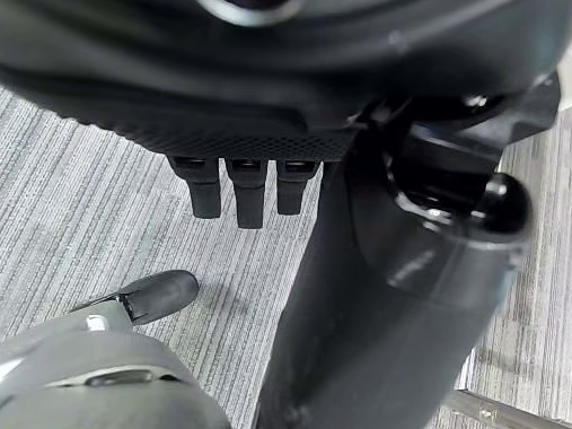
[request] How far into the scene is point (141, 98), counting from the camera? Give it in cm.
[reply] It's about 6.0 cm away.
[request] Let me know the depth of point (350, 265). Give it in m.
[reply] Estimated at 0.063 m.
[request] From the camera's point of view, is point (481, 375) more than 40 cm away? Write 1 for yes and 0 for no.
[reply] 1
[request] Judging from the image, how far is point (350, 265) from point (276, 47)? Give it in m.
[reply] I get 0.038 m.
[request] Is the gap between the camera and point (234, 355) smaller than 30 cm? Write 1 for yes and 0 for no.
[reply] 0
